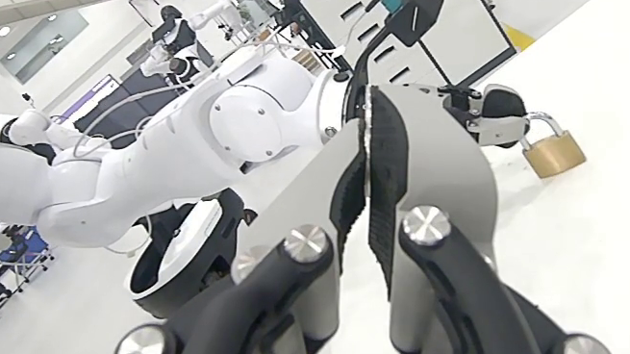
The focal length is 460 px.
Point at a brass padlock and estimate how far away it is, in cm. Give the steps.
Location: (552, 156)
Endpoints: (525, 158), (567, 130)
Span in pixels = sqrt((567 - 525)^2 + (158 - 130)^2) = 50 px
Real span: about 4.3 cm
Depth = focal length * real span / span in pixels = 460 * 4.3 / 50 = 39.6 cm
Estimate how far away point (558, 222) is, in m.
0.37
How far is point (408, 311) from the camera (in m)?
0.09
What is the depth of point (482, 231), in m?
0.10
